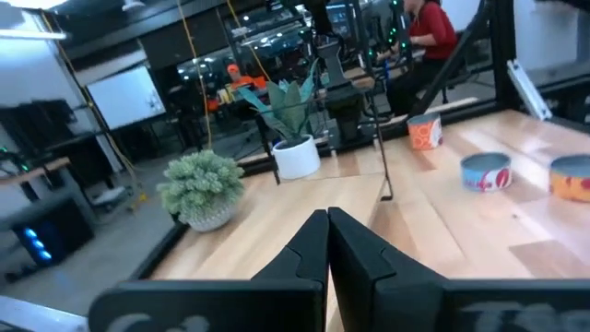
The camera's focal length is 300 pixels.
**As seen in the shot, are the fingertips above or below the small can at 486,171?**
The fingertips appear below the small can at 486,171 in the shot.

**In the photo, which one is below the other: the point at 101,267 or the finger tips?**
In the photo, the point at 101,267 is below the finger tips.

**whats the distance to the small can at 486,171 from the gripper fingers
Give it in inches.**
Looks like 15.2 inches.

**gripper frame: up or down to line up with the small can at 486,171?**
Go down.

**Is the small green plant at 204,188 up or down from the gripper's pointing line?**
It's down.

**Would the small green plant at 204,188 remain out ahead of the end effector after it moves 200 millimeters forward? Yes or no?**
Yes.

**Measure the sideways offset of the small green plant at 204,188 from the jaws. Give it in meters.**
Estimate: 0.166 meters left.

